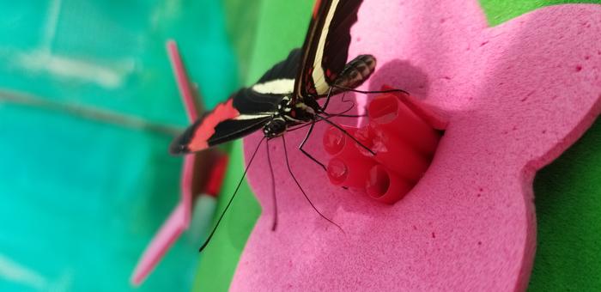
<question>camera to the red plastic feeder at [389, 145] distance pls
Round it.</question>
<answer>around 11 centimetres</answer>
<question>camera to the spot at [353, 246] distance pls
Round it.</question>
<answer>around 11 centimetres</answer>
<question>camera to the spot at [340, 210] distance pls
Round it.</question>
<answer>around 12 centimetres</answer>
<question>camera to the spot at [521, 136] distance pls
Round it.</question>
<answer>around 10 centimetres</answer>
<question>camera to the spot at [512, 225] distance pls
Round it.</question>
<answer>around 9 centimetres</answer>
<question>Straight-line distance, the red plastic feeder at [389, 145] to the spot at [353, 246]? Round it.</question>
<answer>around 2 centimetres</answer>
